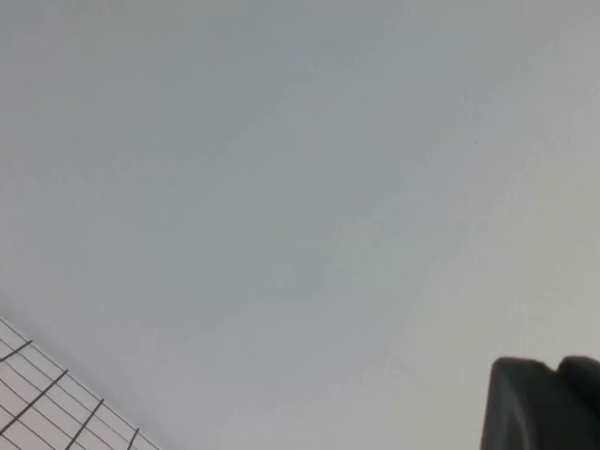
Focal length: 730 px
Need depth of the plain pale wall at pixel column 275, row 140 from the camera. about 68.7 centimetres
How far does the plain pale wall at pixel column 275, row 140 sit from the point at column 10, row 225? about 27.1 centimetres
Now find how far the point at column 19, row 230 is from the point at column 474, row 174. about 43.9 centimetres
How far does the point at column 10, row 225 lie from the point of view of this shot? about 70.5 centimetres
Determine whether the point at column 19, row 230 is positioned at a distance of less than 30 centimetres from the camera. (Y/N) N
